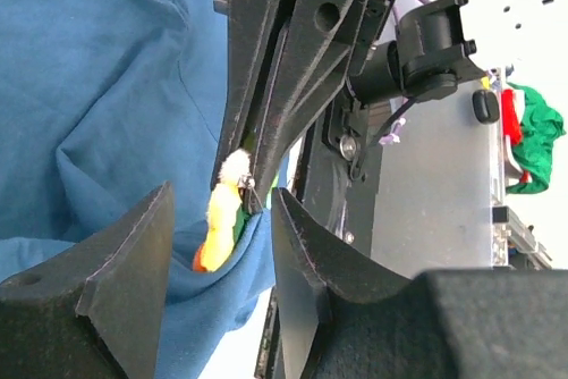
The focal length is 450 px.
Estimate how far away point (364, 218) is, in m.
0.499
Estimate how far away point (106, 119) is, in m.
0.286
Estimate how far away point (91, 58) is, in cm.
29.5
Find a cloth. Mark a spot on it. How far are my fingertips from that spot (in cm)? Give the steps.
Where the fingertips would meet: at (221, 197), depth: about 14.9 cm
Cloth: at (541, 123), depth: about 104.8 cm
Forward = object depth - fingertip depth = 104.8 - 14.9 = 89.9 cm
Right of the fingertips: about 72.0 cm
Down from the fingertips: about -6.0 cm
Straight-line distance = sqrt(forward^2 + right^2 + down^2) = sqrt(89.9^2 + 72.0^2 + (-6.0)^2) = 115.3 cm
